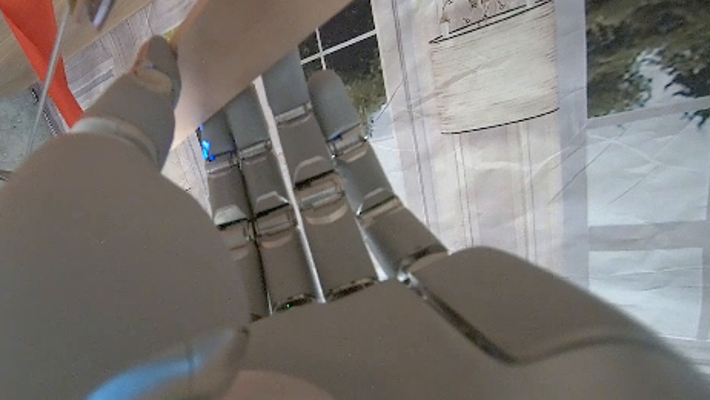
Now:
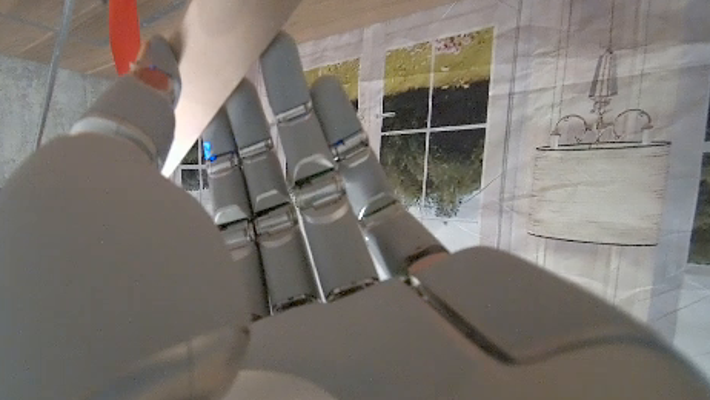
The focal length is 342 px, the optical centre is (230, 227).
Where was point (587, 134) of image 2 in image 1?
[474, 12]
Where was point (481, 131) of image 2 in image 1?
[373, 39]
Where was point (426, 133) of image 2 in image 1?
[320, 58]
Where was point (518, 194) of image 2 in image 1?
[424, 96]
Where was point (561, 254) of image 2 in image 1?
[476, 145]
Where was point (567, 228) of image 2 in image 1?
[476, 117]
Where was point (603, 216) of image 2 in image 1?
[505, 94]
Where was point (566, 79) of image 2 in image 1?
out of view
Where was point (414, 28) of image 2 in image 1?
out of view
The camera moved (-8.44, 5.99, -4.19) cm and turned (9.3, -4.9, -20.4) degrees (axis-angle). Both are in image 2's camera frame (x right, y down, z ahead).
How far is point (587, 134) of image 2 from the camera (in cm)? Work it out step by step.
Match in image 1: (474, 12)
Lens distortion: small, but non-square pixels can throw off triangulation
Depth by eye ≈ 42.8 cm
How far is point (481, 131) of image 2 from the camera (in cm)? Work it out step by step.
Match in image 1: (373, 39)
Lens distortion: small, but non-square pixels can throw off triangulation
Depth by eye ≈ 50.0 cm
